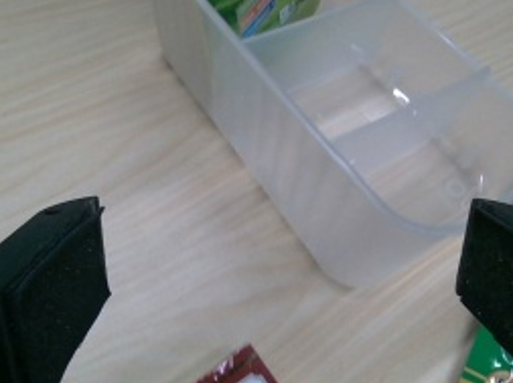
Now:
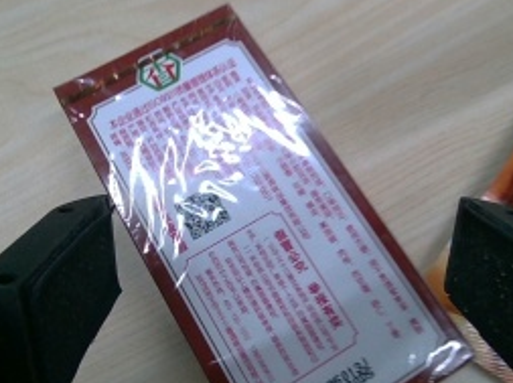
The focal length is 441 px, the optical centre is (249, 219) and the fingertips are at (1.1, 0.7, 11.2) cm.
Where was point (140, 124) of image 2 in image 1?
out of view
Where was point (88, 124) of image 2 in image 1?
out of view
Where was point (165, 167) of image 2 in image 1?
out of view
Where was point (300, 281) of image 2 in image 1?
out of view
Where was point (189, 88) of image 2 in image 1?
out of view
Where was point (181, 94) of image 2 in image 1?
out of view
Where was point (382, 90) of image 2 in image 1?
[352, 378]
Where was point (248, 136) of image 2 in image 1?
out of view
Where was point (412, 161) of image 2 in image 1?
out of view
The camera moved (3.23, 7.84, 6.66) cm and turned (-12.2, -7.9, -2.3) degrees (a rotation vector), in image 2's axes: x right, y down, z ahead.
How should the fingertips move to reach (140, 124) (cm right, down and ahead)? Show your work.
Match in image 1: out of view, so can't triangulate
Estimated depth ≈ 12.2 cm
Right of the camera = (x - centre x) · depth / focal length = (140 - 249) · 12.2 / 441 = -3.0 cm
Down from the camera = (y - centre y) · depth / focal length = (124 - 219) · 12.2 / 441 = -2.6 cm
From the fingertips = (right, down, depth) - fingertips = (-3.0, -2.6, 12.2) - (1.1, 0.7, 11.2) = (-4.1, -3.3, 1.0) cm
Would closing now pinch that exact spot? no
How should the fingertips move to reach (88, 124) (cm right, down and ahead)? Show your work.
Match in image 1: out of view, so can't triangulate
Estimated depth ≈ 12.2 cm
Right of the camera = (x - centre x) · depth / focal length = (88 - 249) · 12.2 / 441 = -4.5 cm
Down from the camera = (y - centre y) · depth / focal length = (124 - 219) · 12.2 / 441 = -2.6 cm
From the fingertips = (right, down, depth) - fingertips = (-4.5, -2.6, 12.2) - (1.1, 0.7, 11.2) = (-5.6, -3.3, 1.0) cm
Would closing now pinch that exact spot? no
